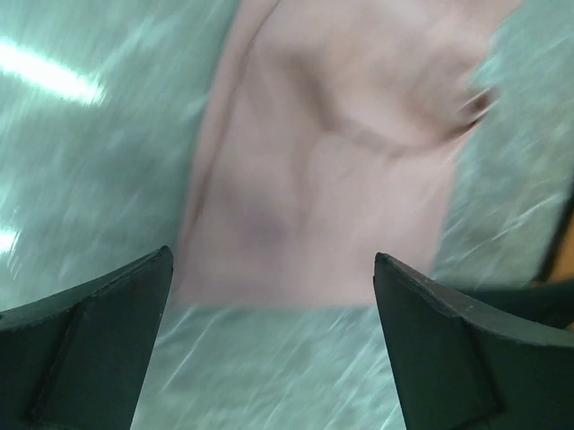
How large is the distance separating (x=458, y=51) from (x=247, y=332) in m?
0.299

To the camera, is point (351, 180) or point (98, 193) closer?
point (98, 193)

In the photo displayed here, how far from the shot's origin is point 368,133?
27.8 cm

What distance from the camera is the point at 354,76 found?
26.0cm

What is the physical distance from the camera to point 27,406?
7.0cm

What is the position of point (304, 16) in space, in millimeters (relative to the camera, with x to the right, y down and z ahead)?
(12, -132, 230)

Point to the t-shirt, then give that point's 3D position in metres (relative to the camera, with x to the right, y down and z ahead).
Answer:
(332,171), at (0.036, -0.035, 0.269)

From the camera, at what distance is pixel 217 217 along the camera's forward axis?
0.231 m

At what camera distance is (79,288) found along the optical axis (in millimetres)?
100

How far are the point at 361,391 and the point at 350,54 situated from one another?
0.310m

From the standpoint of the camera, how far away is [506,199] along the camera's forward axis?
0.400 metres

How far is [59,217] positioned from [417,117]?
27.5 cm

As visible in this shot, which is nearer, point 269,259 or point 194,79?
point 194,79

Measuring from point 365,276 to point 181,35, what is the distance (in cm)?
22.3

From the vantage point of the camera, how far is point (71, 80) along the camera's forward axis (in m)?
0.176

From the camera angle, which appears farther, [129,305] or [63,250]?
[63,250]

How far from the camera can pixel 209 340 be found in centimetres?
25.0

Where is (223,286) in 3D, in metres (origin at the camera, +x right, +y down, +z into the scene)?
(-0.043, 0.048, 0.246)
